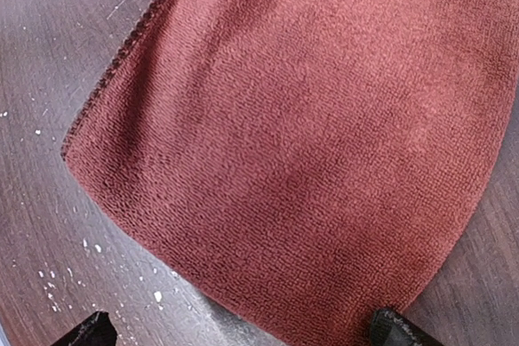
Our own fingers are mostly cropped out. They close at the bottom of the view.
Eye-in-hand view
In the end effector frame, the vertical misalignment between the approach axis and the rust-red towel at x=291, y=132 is 59 millimetres up.
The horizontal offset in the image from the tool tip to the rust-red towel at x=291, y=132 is 16 millimetres to the right.
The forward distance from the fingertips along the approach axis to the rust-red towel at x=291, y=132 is 35 millimetres.
